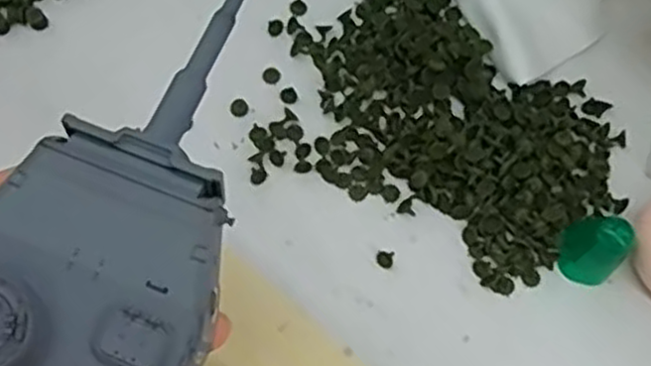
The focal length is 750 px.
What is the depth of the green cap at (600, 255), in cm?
27.5
